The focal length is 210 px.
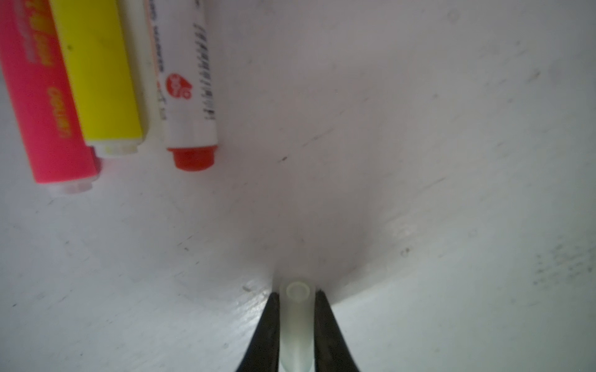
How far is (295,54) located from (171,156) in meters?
0.058

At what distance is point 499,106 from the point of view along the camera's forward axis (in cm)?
7.4

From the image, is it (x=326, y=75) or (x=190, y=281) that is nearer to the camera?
(x=326, y=75)

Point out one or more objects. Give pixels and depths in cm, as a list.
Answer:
- neon pink pen [48, 96]: 6.7 cm
- translucent whitish pen cap [296, 317]: 9.4 cm
- yellow pen [100, 73]: 6.4 cm

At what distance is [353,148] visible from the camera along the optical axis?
7.9cm

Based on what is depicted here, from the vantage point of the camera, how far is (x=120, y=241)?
89 mm

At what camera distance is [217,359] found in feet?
0.345

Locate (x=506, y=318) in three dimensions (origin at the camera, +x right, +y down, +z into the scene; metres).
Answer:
(0.095, 0.057, 0.095)

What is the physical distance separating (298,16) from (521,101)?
8.2 cm

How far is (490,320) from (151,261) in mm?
155

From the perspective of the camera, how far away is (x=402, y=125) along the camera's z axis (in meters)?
0.077

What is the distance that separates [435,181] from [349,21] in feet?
0.206

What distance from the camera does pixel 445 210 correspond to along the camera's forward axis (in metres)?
0.084

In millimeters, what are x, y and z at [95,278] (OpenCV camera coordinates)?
(-90, 39, 93)

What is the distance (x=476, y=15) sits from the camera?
2.67 inches

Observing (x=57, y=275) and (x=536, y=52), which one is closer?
(x=536, y=52)

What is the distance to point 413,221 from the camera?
86 mm
